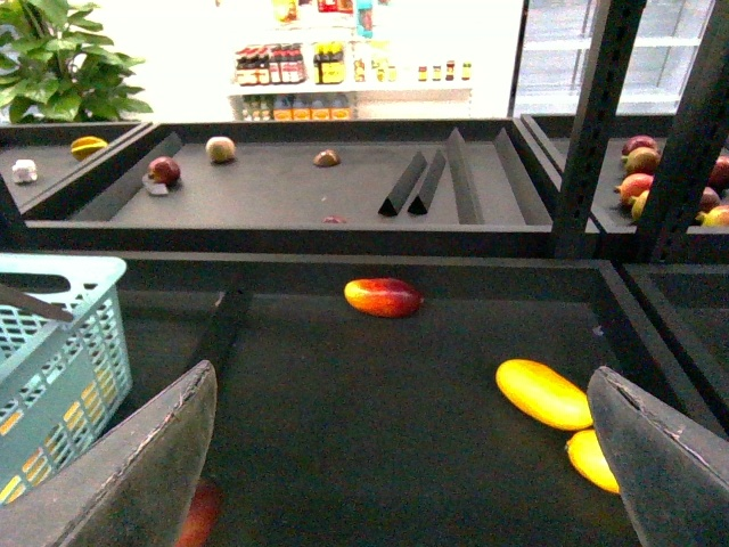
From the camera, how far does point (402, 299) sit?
0.75m

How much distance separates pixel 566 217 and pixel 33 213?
1123 mm

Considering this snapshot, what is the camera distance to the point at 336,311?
79.3cm

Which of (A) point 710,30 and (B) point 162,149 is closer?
(A) point 710,30

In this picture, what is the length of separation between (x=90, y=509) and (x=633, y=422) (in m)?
0.09

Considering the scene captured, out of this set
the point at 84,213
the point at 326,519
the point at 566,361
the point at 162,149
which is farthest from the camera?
the point at 162,149

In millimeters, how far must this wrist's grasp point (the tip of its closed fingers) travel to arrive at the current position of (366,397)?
544

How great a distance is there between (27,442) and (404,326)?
1.675ft

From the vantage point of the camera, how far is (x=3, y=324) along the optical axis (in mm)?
532

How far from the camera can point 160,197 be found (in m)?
1.24

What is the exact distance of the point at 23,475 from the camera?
0.41 meters

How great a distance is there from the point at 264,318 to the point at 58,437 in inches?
14.18

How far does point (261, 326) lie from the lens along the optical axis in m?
0.76

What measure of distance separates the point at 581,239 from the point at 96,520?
817 millimetres

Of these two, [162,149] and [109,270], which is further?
[162,149]

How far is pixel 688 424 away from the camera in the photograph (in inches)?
3.13

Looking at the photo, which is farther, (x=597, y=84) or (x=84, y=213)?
(x=84, y=213)

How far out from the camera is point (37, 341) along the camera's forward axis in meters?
0.42

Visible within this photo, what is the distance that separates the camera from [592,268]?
761 mm

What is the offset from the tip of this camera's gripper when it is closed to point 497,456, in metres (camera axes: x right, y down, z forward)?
(0.149, 0.188, 0.436)

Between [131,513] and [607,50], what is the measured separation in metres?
0.73

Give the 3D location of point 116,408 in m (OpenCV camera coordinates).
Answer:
(-0.325, 0.169, 0.589)

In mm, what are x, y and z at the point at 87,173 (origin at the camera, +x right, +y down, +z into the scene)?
(-757, -287, 1225)

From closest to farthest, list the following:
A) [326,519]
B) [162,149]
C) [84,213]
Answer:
[326,519] → [84,213] → [162,149]

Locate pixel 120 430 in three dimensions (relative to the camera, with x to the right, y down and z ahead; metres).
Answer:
(-0.040, 0.025, 0.074)

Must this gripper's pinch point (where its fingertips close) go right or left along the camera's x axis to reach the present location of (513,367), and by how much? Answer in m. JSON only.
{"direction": "right", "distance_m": 0.189}

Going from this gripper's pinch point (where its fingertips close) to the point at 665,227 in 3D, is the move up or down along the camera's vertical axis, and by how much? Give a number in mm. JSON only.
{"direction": "up", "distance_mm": 106}
